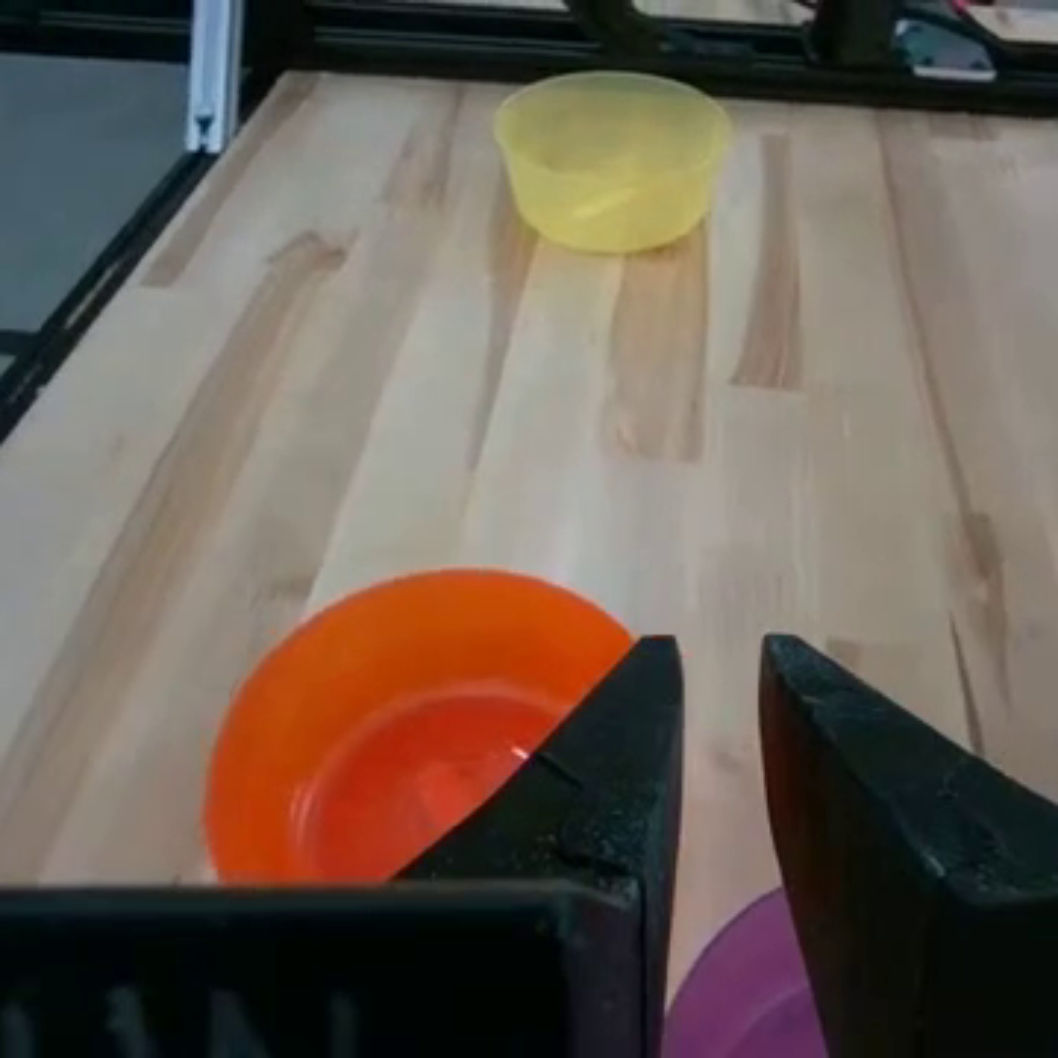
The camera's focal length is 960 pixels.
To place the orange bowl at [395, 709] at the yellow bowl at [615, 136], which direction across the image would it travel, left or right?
Right.
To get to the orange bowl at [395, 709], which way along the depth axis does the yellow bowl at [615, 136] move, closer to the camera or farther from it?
Closer.
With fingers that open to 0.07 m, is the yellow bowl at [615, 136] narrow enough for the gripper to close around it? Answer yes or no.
No.
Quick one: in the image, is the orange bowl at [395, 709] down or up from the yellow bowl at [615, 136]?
Down.
